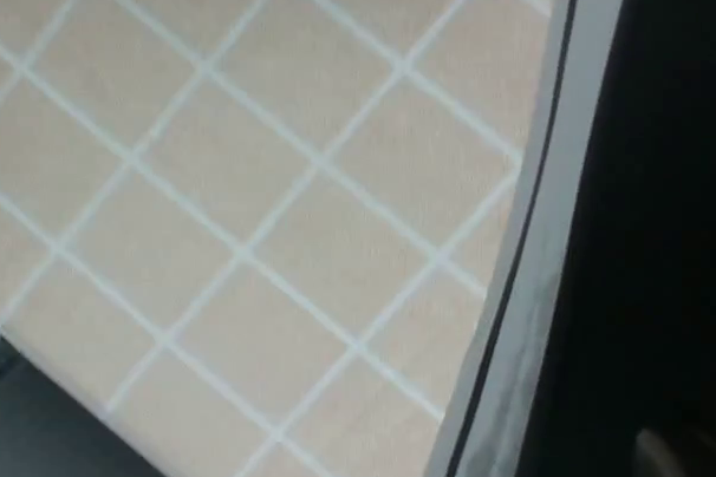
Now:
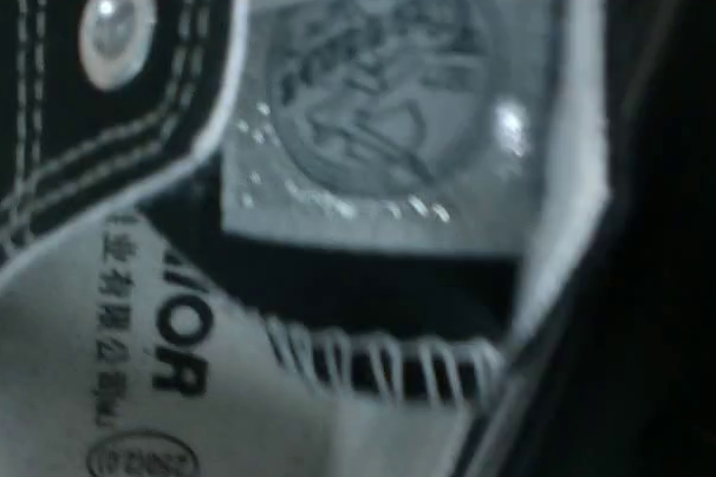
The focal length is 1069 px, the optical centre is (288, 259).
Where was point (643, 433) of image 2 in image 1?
on the gripper
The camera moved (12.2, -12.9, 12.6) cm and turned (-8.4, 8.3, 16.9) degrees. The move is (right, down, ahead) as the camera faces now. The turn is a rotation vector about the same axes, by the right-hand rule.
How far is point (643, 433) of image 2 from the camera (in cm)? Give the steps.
In image 1: it moves with the camera, so can't triangulate
Depth ≈ 10.7 cm
